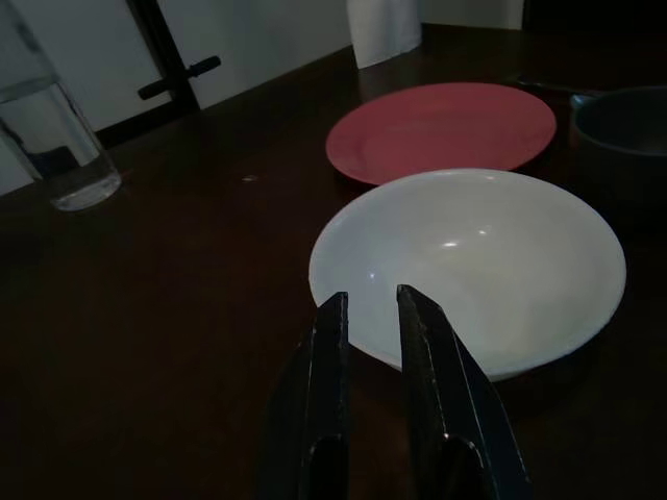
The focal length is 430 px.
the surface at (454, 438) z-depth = 6.5 cm
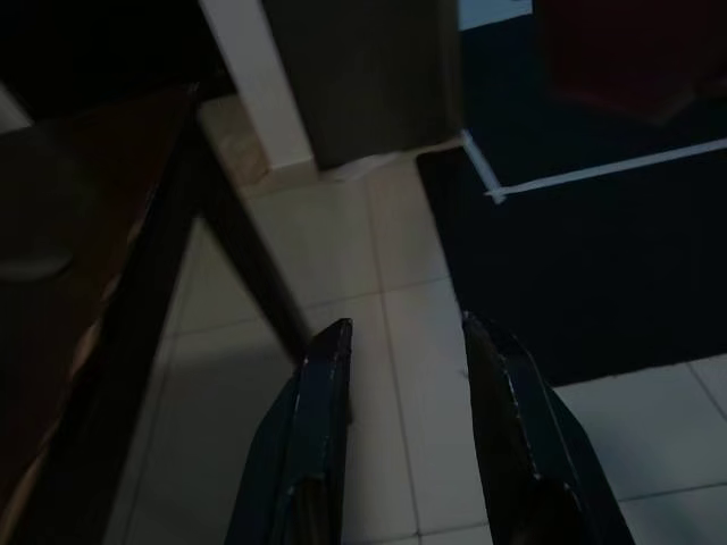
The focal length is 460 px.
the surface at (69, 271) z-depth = 27.3 cm
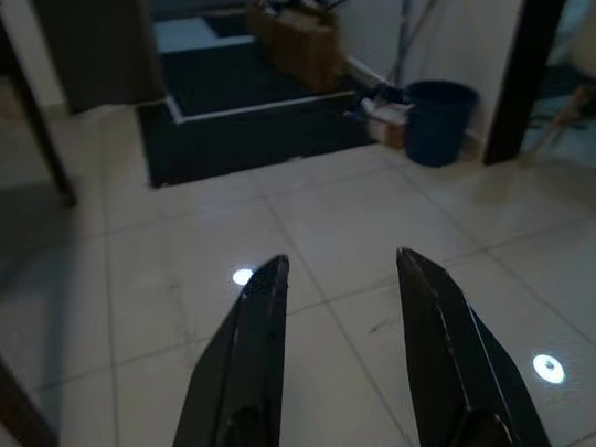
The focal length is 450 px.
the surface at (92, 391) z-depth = 103.0 cm
